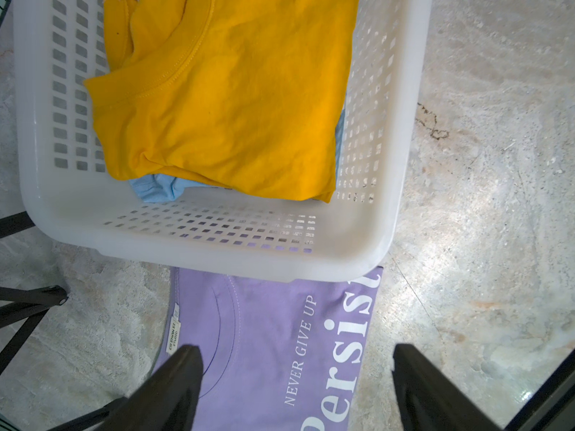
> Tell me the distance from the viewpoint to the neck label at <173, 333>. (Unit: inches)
about 10.8 inches
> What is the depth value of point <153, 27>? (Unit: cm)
about 19.9 centimeters
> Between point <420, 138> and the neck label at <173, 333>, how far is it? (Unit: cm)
about 32.8 centimeters
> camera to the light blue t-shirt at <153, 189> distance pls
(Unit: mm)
about 238 millimeters
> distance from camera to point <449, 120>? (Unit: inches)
about 9.2 inches
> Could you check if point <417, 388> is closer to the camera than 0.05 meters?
no
